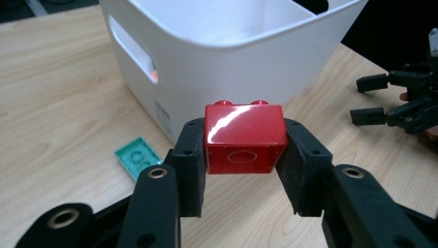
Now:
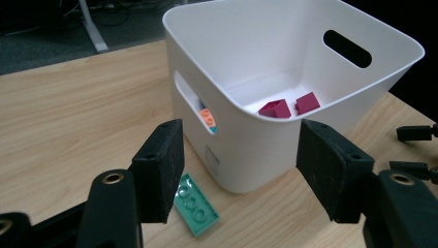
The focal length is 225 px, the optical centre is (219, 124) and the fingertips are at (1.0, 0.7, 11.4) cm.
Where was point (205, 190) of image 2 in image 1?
[161, 154]
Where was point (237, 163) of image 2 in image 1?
[186, 113]
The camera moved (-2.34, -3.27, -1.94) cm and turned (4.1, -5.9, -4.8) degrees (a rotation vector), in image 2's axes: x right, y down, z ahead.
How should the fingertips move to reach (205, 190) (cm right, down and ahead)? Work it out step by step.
Match in image 1: (161, 154)
Lens distortion: small
With the camera's turn undone = (161, 154) rotated by (-4.1, 5.9, 4.8) degrees = (182, 166)
Disparity in y = 166 - 190 = -24 px
Pixels from centre = 166 - 124 = 42 px
Depth = (focal length × move down - pixels from centre × move ahead) / disparity = (225 × (-3.27) - 42 × (-1.94)) / (-24) = (-735.75 - (-81.48)) / (-24) = -654.27 / (-24) = 27.3 cm
Right of the camera = (x - centre x) × depth / focal length = (205 - 219) × 27.3 / 225 = -1.7 cm
Down from the camera = (y - centre y) × depth / focal length = (190 - 124) × 27.3 / 225 = 8.0 cm
Offset = (right, down, depth) - fingertips = (-1.7, 8.0, 27.3) - (1.0, 0.7, 11.4) = (-2.7, 7.3, 15.9) cm
Between the fingers? no
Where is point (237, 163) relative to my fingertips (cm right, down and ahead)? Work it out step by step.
Match in image 1: (186, 113)
Lens distortion: small
With the camera's turn undone = (186, 113) rotated by (-4.1, 5.9, 4.8) degrees = (210, 127)
Disparity in y = 127 - 163 = -36 px
Pixels from centre = 127 - 124 = 3 px
Depth = (focal length × move down - pixels from centre × move ahead) / disparity = (225 × (-3.27) - 3 × (-1.94)) / (-36) = (-735.75 - (-5.82)) / (-36) = -729.93 / (-36) = 20.3 cm
Right of the camera = (x - centre x) × depth / focal length = (237 - 219) × 20.3 / 225 = 1.6 cm
Down from the camera = (y - centre y) × depth / focal length = (163 - 124) × 20.3 / 225 = 3.5 cm
Offset = (right, down, depth) - fingertips = (1.6, 3.5, 20.3) - (1.0, 0.7, 11.4) = (0.6, 2.8, 8.9) cm
Between the fingers? no
